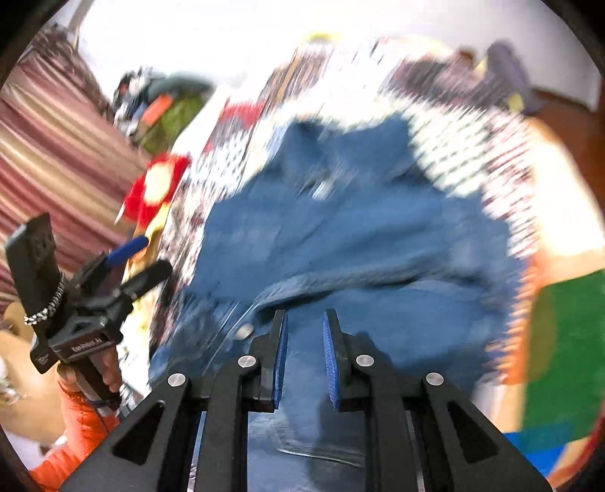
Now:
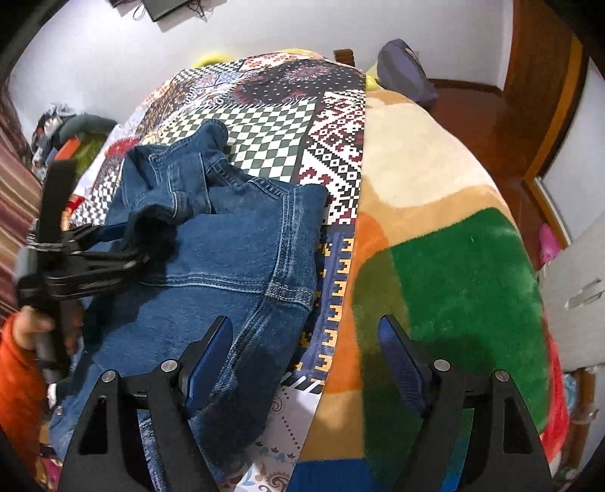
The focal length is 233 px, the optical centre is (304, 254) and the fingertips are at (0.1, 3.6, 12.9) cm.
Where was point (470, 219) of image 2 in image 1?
[594, 274]
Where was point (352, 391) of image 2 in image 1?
[522, 383]
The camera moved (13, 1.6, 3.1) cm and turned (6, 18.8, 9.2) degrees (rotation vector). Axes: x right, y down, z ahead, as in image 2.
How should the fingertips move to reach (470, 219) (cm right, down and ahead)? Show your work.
In image 1: (594, 274)
Lens distortion: too large to triangulate
Estimated depth: about 14.9 cm
Right of the camera: about 13.2 cm
Down from the camera: about -2.8 cm
Offset = (right, down, depth) - fingertips = (13.2, -2.8, 14.9) - (0.1, 3.6, 12.9) = (13.1, -6.4, 2.0) cm
Would the fingertips close on that exact spot? no
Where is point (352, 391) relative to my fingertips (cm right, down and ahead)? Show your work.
In image 1: (522, 383)
Lens distortion: too large to triangulate
Estimated depth: about 12.5 cm
Right of the camera: about 3.0 cm
Down from the camera: about 8.5 cm
Offset = (right, down, depth) - fingertips = (3.0, 8.5, 12.5) - (0.1, 3.6, 12.9) = (2.9, 4.9, -0.4) cm
Would the fingertips close on that exact spot? no
